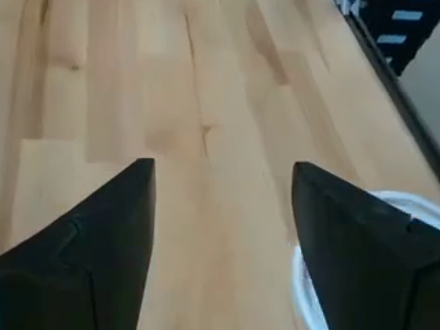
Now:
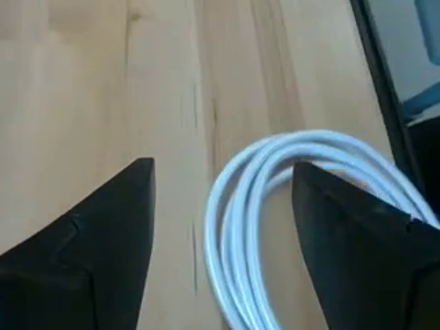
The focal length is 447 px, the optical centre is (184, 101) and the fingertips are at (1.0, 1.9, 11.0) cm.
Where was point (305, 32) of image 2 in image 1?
[348, 114]
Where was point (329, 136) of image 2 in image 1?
[386, 196]
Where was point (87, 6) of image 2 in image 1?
[170, 127]
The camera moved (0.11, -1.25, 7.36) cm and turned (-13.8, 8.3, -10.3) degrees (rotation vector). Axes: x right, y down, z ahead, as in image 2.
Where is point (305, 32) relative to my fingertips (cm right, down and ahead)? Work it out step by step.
In image 1: (348, 114)
Lens distortion: small
With the camera's turn undone = (348, 114) rotated by (13.8, -8.3, 10.3) degrees = (284, 30)
Disparity in x = 284 - 305 = -21 px
Pixels from centre = 284 - 184 = 100 px
Depth = (focal length × move right - pixels from centre × move ahead) / disparity = (447 × 0.11 - 100 × 7.36) / (-21) = (49.17 - 736) / (-21) = -686.83 / (-21) = 32.7 cm
Right of the camera = (x - centre x) × depth / focal length = (305 - 184) × 32.7 / 447 = 8.9 cm
Down from the camera = (y - centre y) × depth / focal length = (32 - 101) × 32.7 / 447 = -5.0 cm
From the fingertips = (right, down, depth) - fingertips = (8.9, -5.0, 32.7) - (1.0, 1.9, 11.0) = (7.9, -6.9, 21.7) cm
Would the fingertips close on that exact spot? no
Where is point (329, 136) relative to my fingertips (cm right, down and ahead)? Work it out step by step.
In image 1: (386, 196)
Lens distortion: small
With the camera's turn undone = (386, 196) rotated by (13.8, -8.3, 10.3) degrees = (299, 112)
Disparity in x = 299 - 329 = -30 px
Pixels from centre = 299 - 184 = 115 px
Depth = (focal length × move right - pixels from centre × move ahead) / disparity = (447 × 0.11 - 115 × 7.36) / (-30) = (49.17 - 846.4) / (-30) = -797.23 / (-30) = 26.6 cm
Right of the camera = (x - centre x) × depth / focal length = (329 - 184) × 26.6 / 447 = 8.6 cm
Down from the camera = (y - centre y) × depth / focal length = (136 - 101) × 26.6 / 447 = 2.1 cm
From the fingertips = (right, down, depth) - fingertips = (8.6, 2.1, 26.6) - (1.0, 1.9, 11.0) = (7.6, 0.2, 15.6) cm
Would the fingertips close on that exact spot? no
